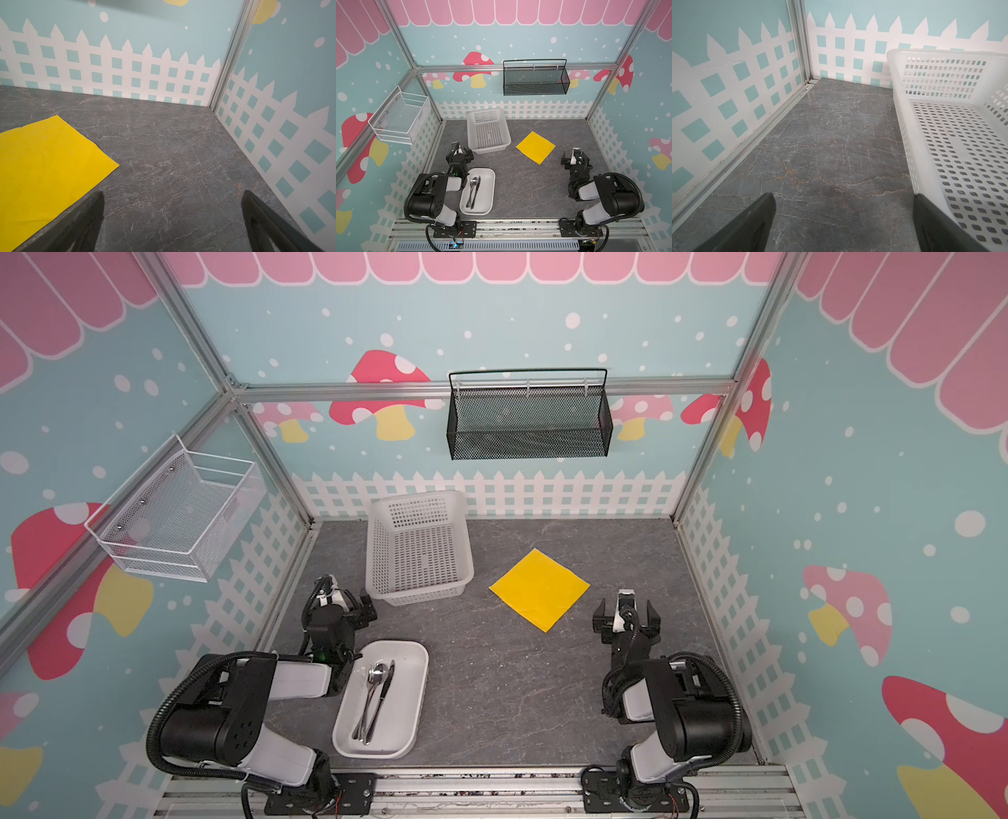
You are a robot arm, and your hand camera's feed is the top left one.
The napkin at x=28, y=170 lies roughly 24 centimetres from the fingertips.
